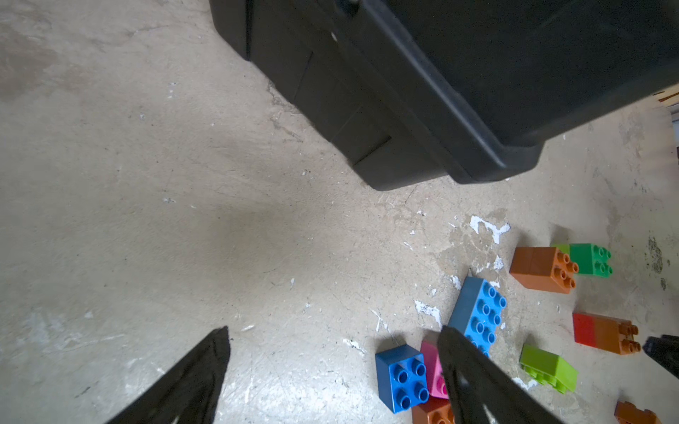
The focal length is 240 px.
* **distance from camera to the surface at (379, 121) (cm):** 13.4
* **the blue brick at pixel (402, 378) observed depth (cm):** 17.2
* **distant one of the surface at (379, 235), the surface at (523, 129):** surface at (379, 235)
